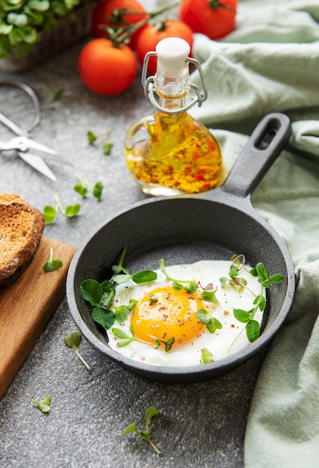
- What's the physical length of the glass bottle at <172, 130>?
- 5.0 in.
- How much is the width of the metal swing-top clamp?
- 1.9 in.
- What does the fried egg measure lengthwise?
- 4.5 in.
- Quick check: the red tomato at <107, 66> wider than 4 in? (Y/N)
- N.
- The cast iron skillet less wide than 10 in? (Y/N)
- Y.
